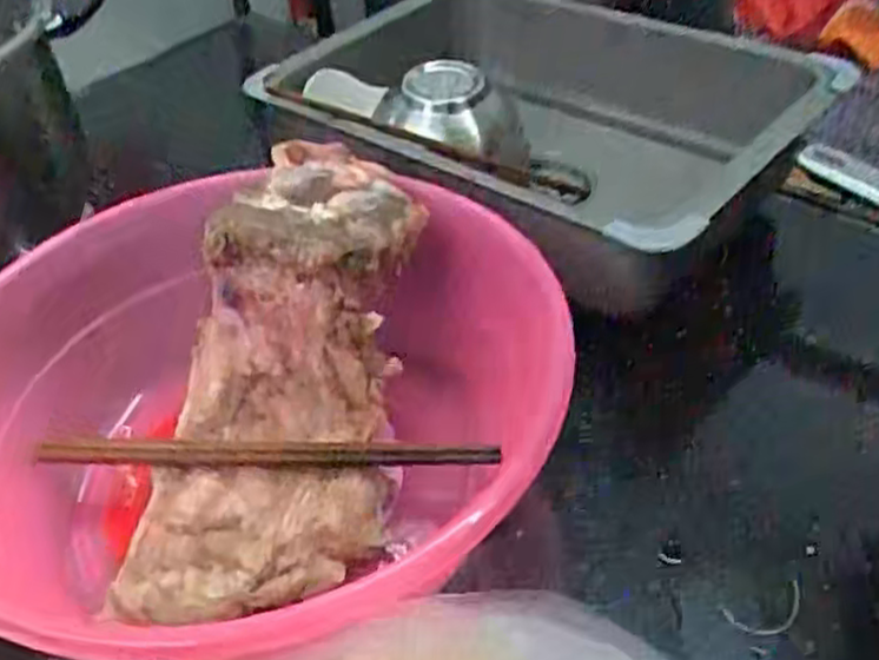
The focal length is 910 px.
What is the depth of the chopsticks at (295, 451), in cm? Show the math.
Edge pixels: (32, 451), (501, 451)
True span ≈ 24.9 cm
Span in pixels = 501 − 32 = 469 px
Depth = focal length × true span / span in pixels = 910 × 24.9 / 469 = 48.3 cm
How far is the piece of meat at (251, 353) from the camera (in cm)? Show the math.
Edge pixels: (341, 144), (214, 619)
True span ≈ 25.7 cm
Span in pixels = √((341 − 214)² + (619 − 144)²) = 492 px
Depth = focal length × true span / span in pixels = 910 × 25.7 / 492 = 47.5 cm
